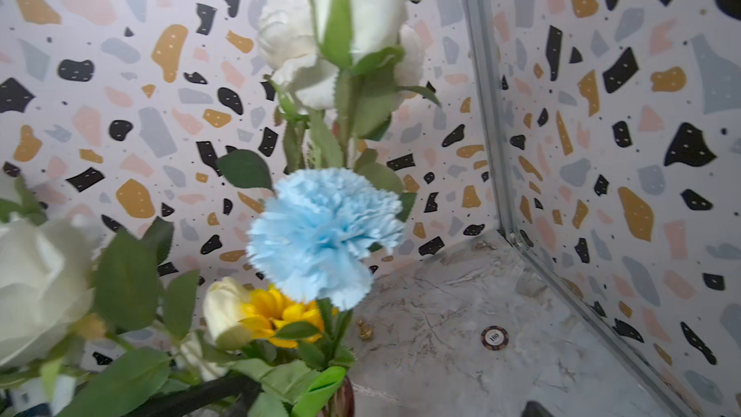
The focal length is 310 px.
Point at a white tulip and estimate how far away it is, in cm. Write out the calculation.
Location: (230, 335)
Edge pixels: (223, 278), (229, 349)
Apparent size = √((229 - 223)² + (349 - 278)²) = 71 px
Real size ≈ 4.3 cm
Depth = focal length · real size / apparent size = 310 · 4.3 / 71 = 18.8 cm
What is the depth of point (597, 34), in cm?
31.9
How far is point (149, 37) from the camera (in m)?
0.434
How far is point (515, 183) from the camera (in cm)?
59.3
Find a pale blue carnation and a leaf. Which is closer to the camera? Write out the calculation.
Pale blue carnation: at (316, 229), depth ≈ 13.9 cm
Leaf: at (123, 387), depth ≈ 17.2 cm
Comparison: 13.9 < 17.2
Closer to the camera: pale blue carnation
